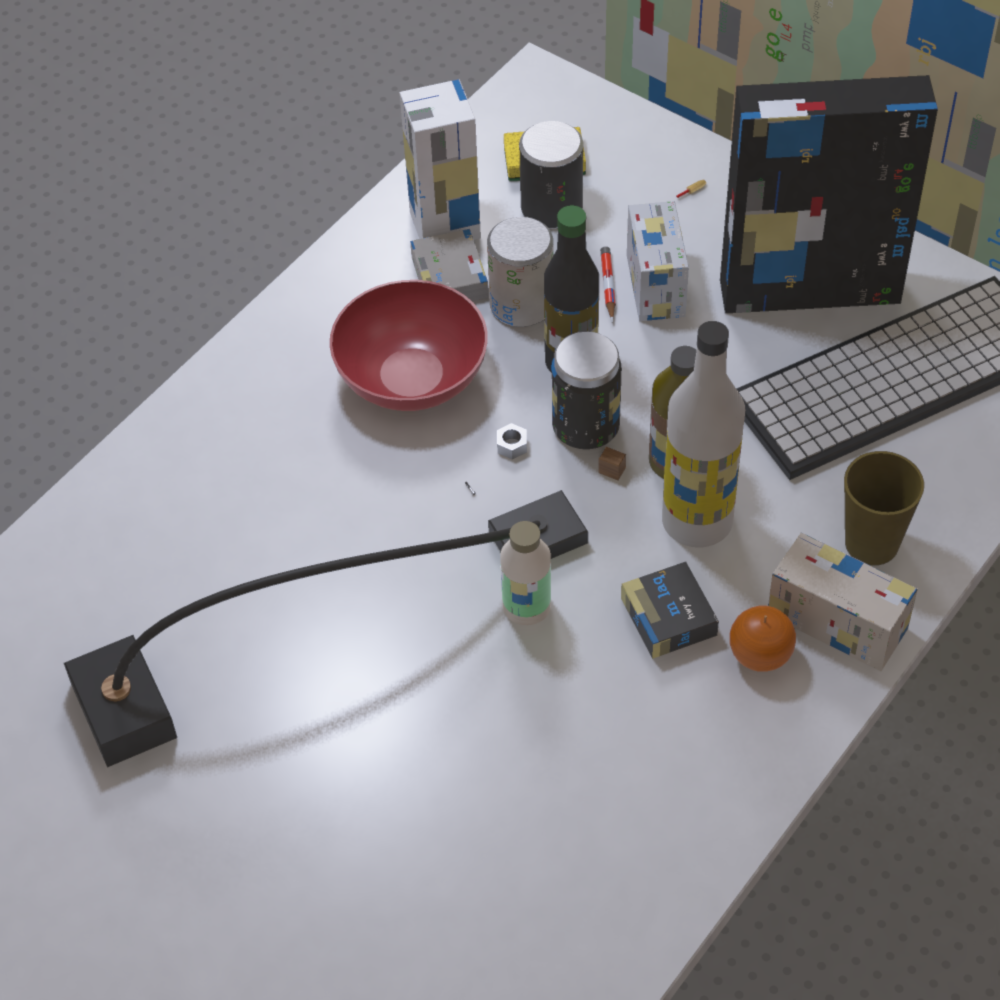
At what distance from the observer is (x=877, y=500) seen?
2.23 metres

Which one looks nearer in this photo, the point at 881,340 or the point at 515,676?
the point at 515,676

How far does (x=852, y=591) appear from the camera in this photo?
83.40 inches

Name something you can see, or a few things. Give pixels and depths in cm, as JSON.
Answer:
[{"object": "bottle", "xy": [703, 446], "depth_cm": 210.6}, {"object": "can", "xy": [550, 170], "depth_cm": 244.0}]

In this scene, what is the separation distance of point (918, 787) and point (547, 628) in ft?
2.98

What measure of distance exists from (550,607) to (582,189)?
0.57 meters

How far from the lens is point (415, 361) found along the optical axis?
2401mm

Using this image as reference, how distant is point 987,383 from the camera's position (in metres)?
2.35

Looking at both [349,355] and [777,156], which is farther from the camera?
[349,355]

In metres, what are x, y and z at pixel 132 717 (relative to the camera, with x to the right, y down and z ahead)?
(-0.360, 0.213, 2.090)

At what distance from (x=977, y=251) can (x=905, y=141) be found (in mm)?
551

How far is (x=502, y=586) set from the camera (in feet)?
7.11

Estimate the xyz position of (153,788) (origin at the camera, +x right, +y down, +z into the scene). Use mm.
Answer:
(-340, 283, 2091)

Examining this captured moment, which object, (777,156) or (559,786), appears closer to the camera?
(559,786)

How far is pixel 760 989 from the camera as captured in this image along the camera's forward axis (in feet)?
8.94

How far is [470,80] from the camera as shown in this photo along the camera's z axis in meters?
3.74

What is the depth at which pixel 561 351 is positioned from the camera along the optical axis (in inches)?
88.67

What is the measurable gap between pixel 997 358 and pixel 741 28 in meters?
0.63
